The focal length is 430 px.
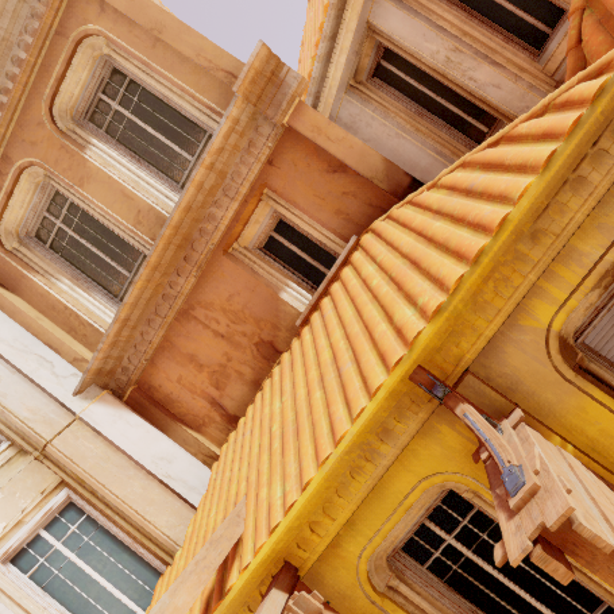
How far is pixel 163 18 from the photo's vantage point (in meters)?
6.51

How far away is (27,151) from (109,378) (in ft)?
12.6

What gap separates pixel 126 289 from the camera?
7732mm

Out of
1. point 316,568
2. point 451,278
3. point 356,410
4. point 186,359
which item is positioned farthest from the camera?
point 186,359

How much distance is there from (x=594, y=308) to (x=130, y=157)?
692 centimetres

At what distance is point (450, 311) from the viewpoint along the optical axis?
3286 millimetres

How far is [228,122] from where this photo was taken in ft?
19.6

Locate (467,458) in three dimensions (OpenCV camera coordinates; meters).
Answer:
(1.53, 1.43, 3.91)

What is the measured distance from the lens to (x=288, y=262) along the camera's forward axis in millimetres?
7010

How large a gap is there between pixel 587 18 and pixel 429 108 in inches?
181

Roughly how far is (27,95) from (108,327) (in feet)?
12.8

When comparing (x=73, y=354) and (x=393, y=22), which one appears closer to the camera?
(x=393, y=22)

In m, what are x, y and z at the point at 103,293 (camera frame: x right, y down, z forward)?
(-3.44, -0.21, 7.77)

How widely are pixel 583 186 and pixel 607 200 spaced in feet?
0.99

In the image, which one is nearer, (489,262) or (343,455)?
(489,262)

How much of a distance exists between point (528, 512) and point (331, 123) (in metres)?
5.24

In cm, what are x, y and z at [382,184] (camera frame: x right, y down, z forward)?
(106, -166, 587)

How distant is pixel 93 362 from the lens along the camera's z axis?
273 inches

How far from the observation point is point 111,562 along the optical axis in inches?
252

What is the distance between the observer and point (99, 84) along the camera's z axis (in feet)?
24.3

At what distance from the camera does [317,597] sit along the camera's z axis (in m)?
3.92

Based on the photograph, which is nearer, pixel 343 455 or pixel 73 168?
pixel 343 455

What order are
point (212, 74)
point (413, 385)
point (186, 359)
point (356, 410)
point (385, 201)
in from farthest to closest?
point (186, 359), point (212, 74), point (385, 201), point (413, 385), point (356, 410)
